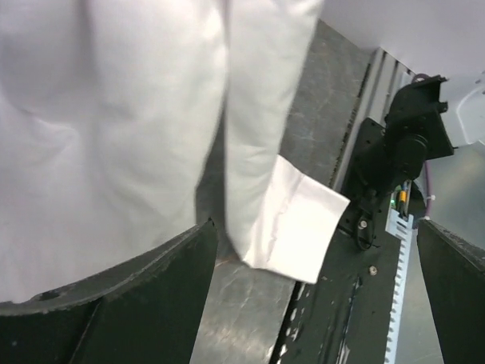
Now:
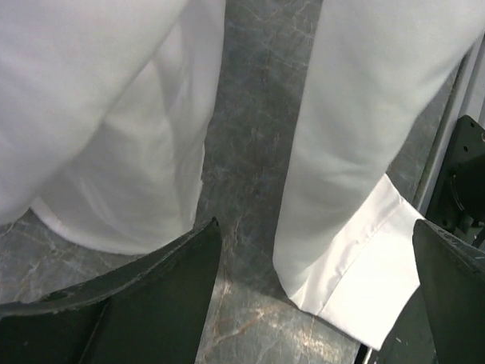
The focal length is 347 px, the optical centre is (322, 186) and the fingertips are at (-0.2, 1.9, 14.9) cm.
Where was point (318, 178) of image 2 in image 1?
[243, 160]
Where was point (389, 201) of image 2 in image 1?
[295, 178]
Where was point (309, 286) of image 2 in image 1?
[255, 249]
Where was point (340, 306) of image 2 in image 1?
[278, 259]
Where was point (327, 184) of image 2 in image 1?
[249, 162]
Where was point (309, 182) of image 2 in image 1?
[238, 163]
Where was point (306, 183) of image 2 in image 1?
[237, 164]
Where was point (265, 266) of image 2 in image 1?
[220, 233]
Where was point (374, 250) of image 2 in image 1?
[294, 216]
